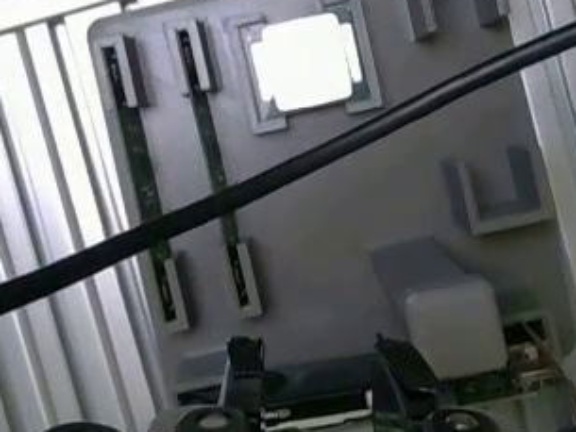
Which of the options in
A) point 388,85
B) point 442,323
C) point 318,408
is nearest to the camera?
point 442,323

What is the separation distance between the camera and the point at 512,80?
0.367 meters

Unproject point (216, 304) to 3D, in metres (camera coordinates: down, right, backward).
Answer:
(0.044, -0.036, -0.379)

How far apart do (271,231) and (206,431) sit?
268 mm

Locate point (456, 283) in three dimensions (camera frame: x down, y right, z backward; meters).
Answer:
(0.021, 0.053, -0.240)

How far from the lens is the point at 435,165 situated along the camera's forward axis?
371mm

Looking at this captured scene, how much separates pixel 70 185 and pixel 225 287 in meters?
0.097

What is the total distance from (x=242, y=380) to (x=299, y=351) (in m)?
0.246

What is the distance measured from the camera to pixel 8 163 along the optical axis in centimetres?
38.5

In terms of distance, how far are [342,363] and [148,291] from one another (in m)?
0.101

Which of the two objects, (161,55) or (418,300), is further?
(161,55)

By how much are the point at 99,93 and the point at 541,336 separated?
24.2cm

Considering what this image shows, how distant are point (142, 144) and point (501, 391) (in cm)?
20.0

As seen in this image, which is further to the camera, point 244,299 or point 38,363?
point 38,363

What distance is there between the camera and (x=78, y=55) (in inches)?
14.84

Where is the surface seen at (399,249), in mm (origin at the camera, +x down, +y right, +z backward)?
(15, 52, -354)

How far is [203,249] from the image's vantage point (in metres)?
0.376

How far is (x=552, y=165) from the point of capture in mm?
377

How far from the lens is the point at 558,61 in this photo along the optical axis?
1.236 ft

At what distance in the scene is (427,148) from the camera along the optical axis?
37.0 cm

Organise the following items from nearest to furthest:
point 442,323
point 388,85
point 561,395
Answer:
point 442,323 → point 388,85 → point 561,395

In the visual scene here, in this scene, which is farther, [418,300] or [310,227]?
[310,227]

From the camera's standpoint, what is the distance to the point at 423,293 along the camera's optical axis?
23.9 cm
